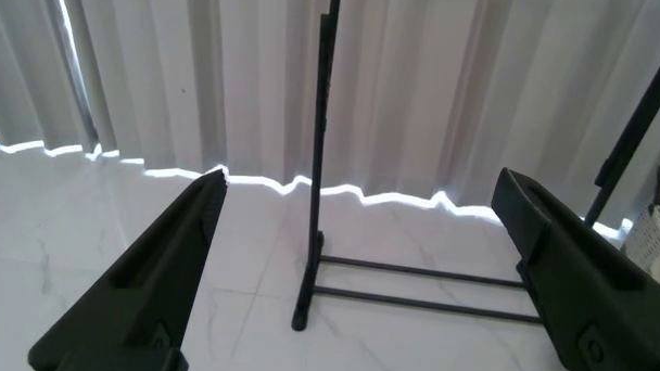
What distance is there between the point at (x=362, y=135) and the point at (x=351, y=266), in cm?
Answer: 54.6
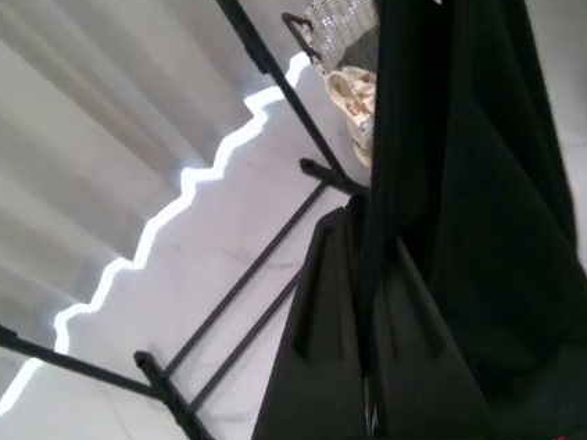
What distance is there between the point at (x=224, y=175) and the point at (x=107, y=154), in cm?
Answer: 37.0
